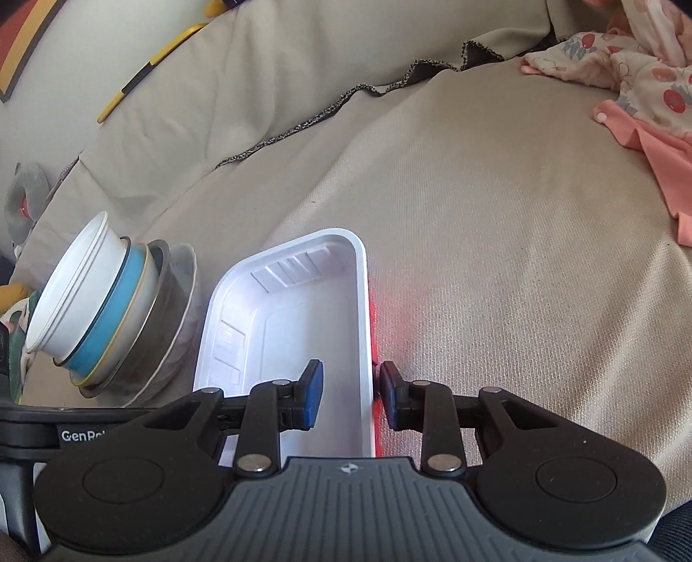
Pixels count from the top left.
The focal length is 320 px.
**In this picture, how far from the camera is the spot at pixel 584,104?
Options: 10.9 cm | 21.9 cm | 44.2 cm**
21.9 cm

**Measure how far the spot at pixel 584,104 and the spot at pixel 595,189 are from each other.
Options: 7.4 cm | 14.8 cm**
14.8 cm

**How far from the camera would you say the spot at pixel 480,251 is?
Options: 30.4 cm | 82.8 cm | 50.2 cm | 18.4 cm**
18.4 cm

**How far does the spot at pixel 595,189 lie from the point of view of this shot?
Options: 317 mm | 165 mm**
165 mm

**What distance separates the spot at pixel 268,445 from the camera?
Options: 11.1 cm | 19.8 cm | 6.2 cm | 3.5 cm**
6.2 cm

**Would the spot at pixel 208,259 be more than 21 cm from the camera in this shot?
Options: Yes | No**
Yes

